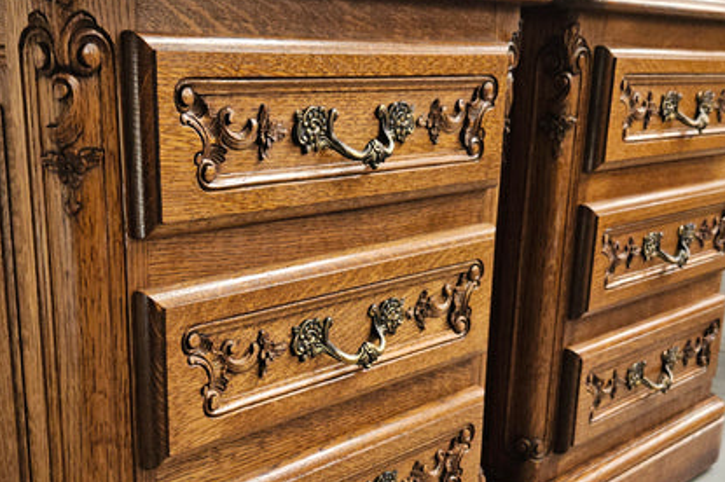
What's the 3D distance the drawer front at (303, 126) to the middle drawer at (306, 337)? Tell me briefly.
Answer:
Approximately 16.4 centimeters.
